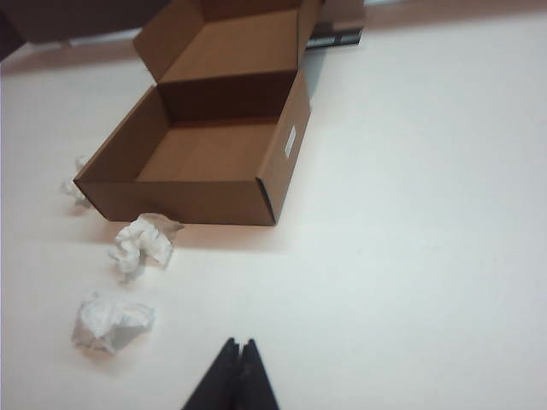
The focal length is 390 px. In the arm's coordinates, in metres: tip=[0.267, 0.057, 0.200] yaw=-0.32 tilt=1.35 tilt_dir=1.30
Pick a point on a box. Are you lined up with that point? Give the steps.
Box: at (203, 151)
Spot straight below the gripper: below the picture
Offset right in the picture ≈ -0.130 m
Offset up in the picture ≈ 0.341 m
Picture right, in the arm's axes = (cos(yaw), sin(yaw)) = (cos(-0.32), sin(-0.32)) = (0.949, -0.315)
Picture up, in the arm's axes = (-sin(yaw), cos(yaw)) = (0.315, 0.949)
Move = offset right * picture right + offset up * picture up = -0.130 * (0.949, -0.315) + 0.341 * (0.315, 0.949) = (-0.016, 0.365) m
Goal = tip + move = (0.267, 0.057) + (-0.016, 0.365) = (0.251, 0.422) m
Length of the move = sqrt((-0.016)^2 + 0.365^2) = 0.365 m
Lined up (within 0.02 m)? 0.365 >= 0.02, so no
